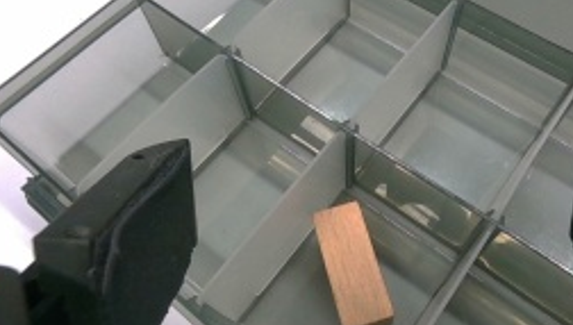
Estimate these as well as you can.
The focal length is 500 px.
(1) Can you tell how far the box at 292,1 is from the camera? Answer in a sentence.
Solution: The box at 292,1 appears at a camera distance of 17 cm.
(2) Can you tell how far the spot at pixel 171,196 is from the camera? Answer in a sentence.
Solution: The spot at pixel 171,196 appears at a camera distance of 8 cm.
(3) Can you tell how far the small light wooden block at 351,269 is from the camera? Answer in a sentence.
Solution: The small light wooden block at 351,269 appears at a camera distance of 14 cm.
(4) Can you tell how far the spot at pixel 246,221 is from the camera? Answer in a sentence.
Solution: The spot at pixel 246,221 appears at a camera distance of 18 cm.
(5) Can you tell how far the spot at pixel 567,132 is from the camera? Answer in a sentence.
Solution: The spot at pixel 567,132 appears at a camera distance of 18 cm.
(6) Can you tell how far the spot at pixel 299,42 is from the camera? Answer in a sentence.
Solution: The spot at pixel 299,42 appears at a camera distance of 19 cm.
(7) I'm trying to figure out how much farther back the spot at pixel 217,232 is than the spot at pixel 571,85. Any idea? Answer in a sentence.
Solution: The range offset of the spot at pixel 217,232 beyond the spot at pixel 571,85 is 3 cm.
